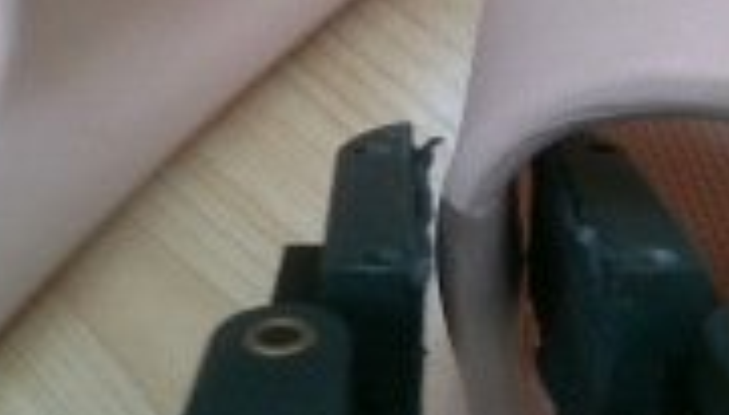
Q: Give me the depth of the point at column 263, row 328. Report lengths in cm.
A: 7.3 centimeters
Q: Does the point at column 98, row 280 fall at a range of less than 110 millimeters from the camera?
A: no
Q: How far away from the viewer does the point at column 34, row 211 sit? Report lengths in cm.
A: 14.9 centimeters
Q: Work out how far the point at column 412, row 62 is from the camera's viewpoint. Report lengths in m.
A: 0.168 meters
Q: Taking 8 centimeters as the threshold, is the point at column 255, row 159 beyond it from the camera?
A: yes
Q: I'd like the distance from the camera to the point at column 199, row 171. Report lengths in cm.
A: 17.1 centimeters
